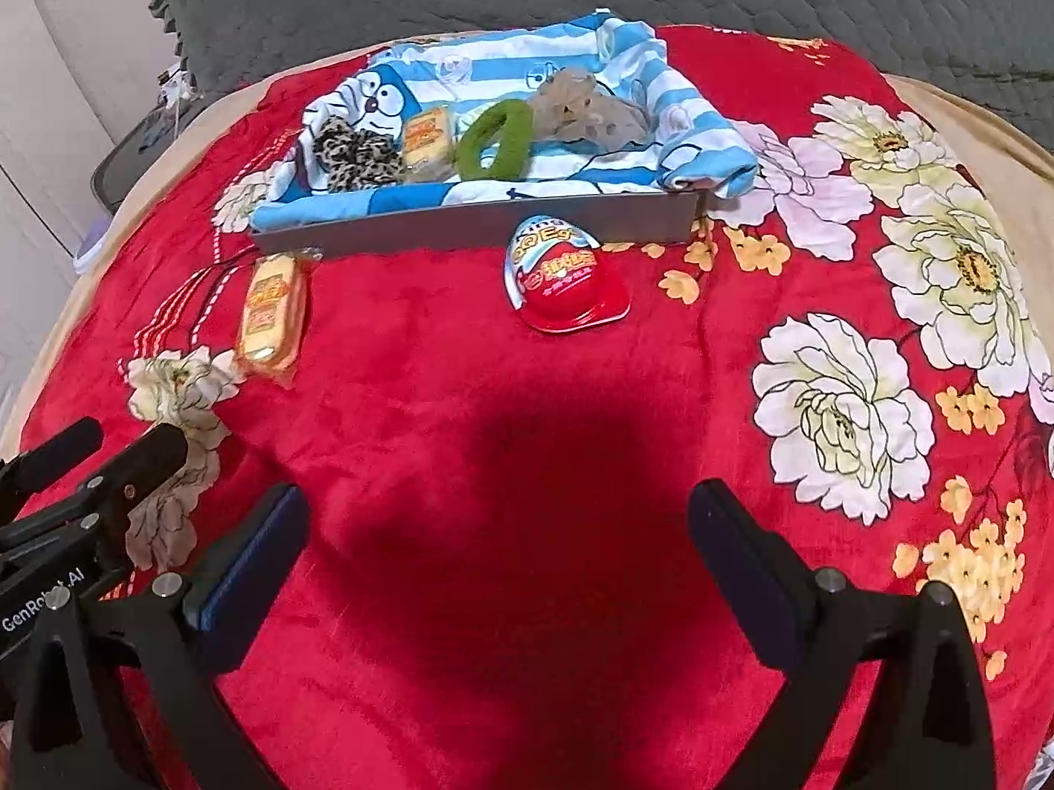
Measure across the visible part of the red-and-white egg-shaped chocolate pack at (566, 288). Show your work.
Real span: about 5.9 cm
Edge pixels: (550, 217), (577, 330)
Span in pixels = sqrt((577 - 550)^2 + (330 - 217)^2) = 116 px
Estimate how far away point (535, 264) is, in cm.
21.7
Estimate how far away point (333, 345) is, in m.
0.26
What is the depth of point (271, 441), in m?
0.23
